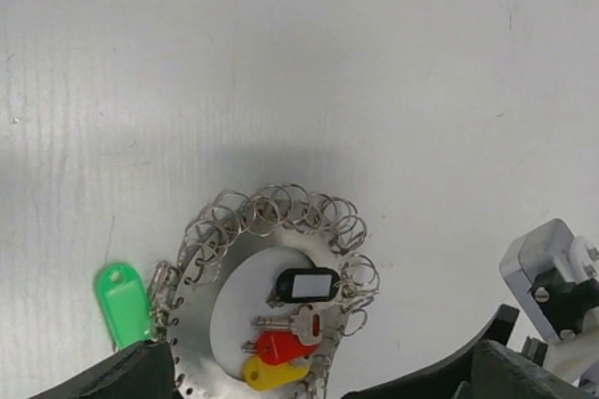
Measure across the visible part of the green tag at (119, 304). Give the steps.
Real size: about 2.3 cm
Opposite edges: (103, 311), (146, 295)
Size in the image = sqrt((146 - 103)^2 + (311 - 295)^2) = 46 px
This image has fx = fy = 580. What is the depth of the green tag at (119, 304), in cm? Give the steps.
Depth = focal length * real size / size in the image = 580 * 2.3 / 46 = 29.0 cm
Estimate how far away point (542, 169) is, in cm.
52.1
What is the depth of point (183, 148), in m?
0.293
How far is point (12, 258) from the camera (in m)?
0.253
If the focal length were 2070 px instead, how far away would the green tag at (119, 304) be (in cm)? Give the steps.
Depth = focal length * real size / size in the image = 2070 * 2.3 / 46 = 103.5 cm
